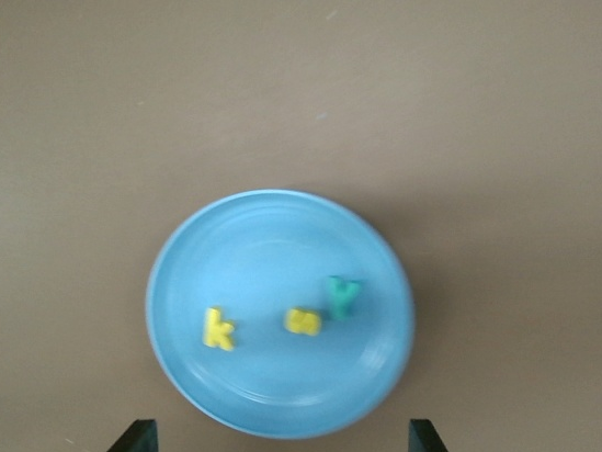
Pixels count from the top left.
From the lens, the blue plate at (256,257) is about thirty-three centimetres away.
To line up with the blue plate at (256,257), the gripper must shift left.
